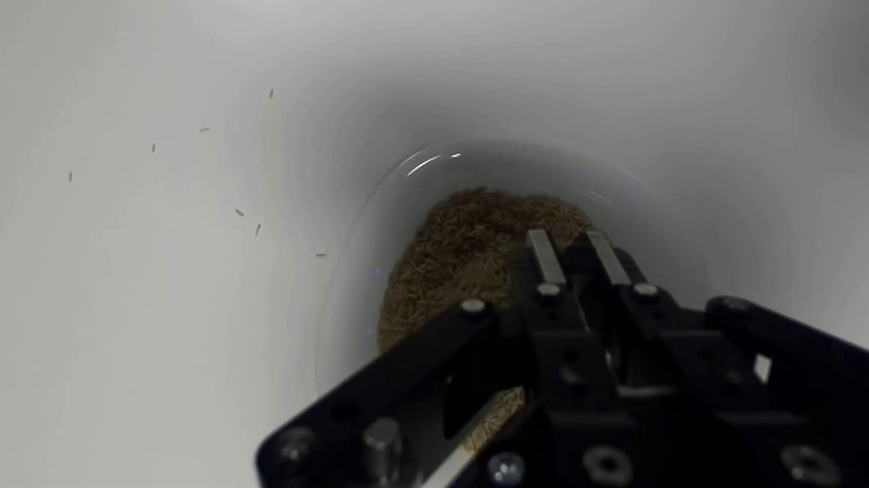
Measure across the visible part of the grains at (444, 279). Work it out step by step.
Real size ≈ 13.2 cm
Edge pixels: (378, 342), (535, 195)
Apparent size = sqrt((535 - 378)^2 + (342 - 195)^2) = 215 px
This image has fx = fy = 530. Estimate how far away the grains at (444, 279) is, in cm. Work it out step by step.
Distance = focal length * real size / apparent size = 530 * 13.2 / 215 = 32.5 cm
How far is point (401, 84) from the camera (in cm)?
38.2
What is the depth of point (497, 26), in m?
0.388
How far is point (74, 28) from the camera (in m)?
0.420
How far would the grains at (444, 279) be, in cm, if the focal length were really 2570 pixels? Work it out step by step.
Distance = focal length * real size / apparent size = 2570 * 13.2 / 215 = 157.8 cm
